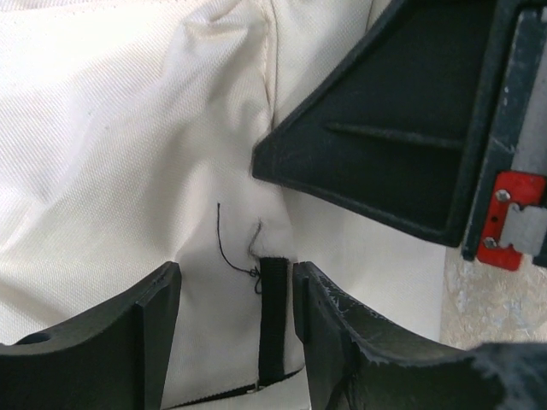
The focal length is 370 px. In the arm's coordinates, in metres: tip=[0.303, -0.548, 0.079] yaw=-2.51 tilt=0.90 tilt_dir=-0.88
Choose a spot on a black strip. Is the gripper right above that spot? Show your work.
Black strip: at (274, 265)
Where the gripper would land: (244, 268)
Error right in the image ~ 0.013 m
Error up in the image ~ 0.002 m
Image right, in the arm's axes = (cos(yaw), sin(yaw)) = (cos(-2.51), sin(-2.51)) = (-0.807, -0.590)
Image up, in the arm's axes = (-sin(yaw), cos(yaw)) = (0.590, -0.807)
Move = error right * image right + error up * image up = 0.013 * (-0.807, -0.590) + 0.002 * (0.590, -0.807) = (-0.009, -0.009) m
Goal = tip + move = (0.303, -0.548) + (-0.009, -0.009) = (0.294, -0.557) m
Distance to move = sqrt((-0.009)**2 + (-0.009)**2) = 0.013 m
Lined up (within 0.02 m)? 0.013 < 0.02, so yes
